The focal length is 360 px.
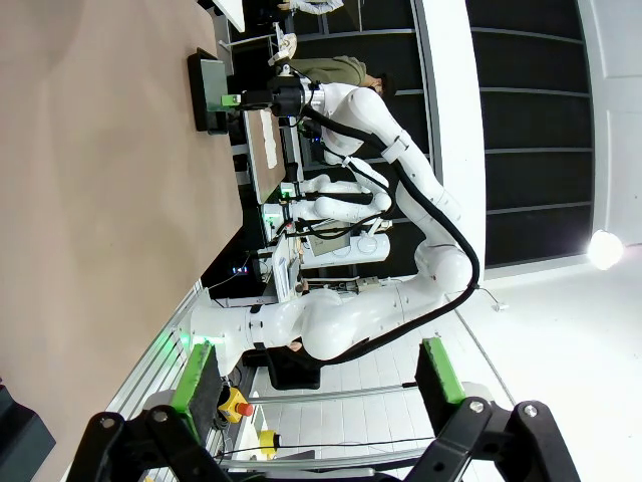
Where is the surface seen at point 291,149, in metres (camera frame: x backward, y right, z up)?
(-4.082, -0.335, 1.121)

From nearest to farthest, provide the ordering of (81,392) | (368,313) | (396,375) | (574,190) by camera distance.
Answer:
1. (81,392)
2. (368,313)
3. (396,375)
4. (574,190)

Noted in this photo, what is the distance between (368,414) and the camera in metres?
3.131

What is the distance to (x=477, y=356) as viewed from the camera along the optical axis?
3575 millimetres

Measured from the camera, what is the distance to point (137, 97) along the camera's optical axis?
1.472ft

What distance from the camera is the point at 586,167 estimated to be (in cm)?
466.8

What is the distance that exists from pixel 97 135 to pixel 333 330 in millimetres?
618

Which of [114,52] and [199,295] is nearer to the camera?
[114,52]

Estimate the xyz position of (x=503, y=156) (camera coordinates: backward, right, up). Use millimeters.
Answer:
(-4632, 2602, 1286)

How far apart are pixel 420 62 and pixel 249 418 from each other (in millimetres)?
4636

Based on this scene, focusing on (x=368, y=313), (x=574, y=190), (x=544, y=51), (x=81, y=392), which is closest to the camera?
(x=81, y=392)

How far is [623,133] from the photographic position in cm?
380.6

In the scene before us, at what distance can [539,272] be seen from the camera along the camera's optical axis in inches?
195.79

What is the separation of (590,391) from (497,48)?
4.452m

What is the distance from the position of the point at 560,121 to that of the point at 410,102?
2451mm

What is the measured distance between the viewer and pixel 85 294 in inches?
12.37

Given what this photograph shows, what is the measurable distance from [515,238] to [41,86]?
18.923 feet

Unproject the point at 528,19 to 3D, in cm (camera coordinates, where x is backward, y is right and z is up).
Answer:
(-399.0, 306.4, 334.5)

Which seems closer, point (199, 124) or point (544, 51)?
point (199, 124)

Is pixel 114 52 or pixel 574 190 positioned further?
pixel 574 190

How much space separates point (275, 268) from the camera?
202.5 cm

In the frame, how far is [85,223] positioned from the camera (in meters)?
0.326

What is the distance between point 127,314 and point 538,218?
5816mm
